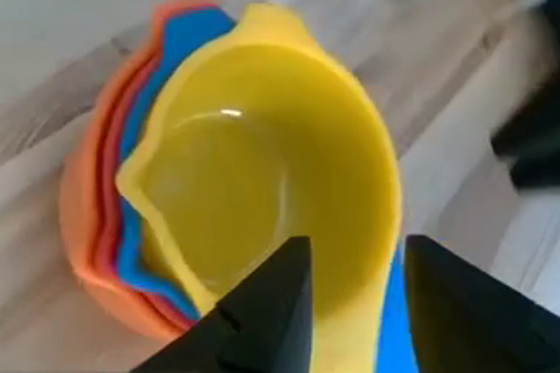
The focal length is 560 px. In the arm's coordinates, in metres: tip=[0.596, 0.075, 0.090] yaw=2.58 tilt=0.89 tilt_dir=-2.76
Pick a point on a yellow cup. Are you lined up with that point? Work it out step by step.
Yellow cup: at (258, 188)
Spot straight below the gripper: (181, 291)
Error right in the picture: about 0.008 m
Error up in the picture: about 0.027 m
Picture right, in the arm's axes = (cos(yaw), sin(yaw)) = (cos(2.58), sin(2.58)) = (-0.846, 0.533)
Picture up, in the arm's axes = (-sin(yaw), cos(yaw)) = (-0.533, -0.846)
Move = error right * picture right + error up * picture up = 0.008 * (-0.846, 0.533) + 0.027 * (-0.533, -0.846) = (-0.021, -0.019) m
Target = tip + move = (0.596, 0.075) + (-0.021, -0.019) = (0.575, 0.056) m
Distance to move = sqrt((-0.021)^2 + (-0.019)^2) = 0.028 m
Lined up (within 0.02 m)? 0.028 >= 0.02, so no
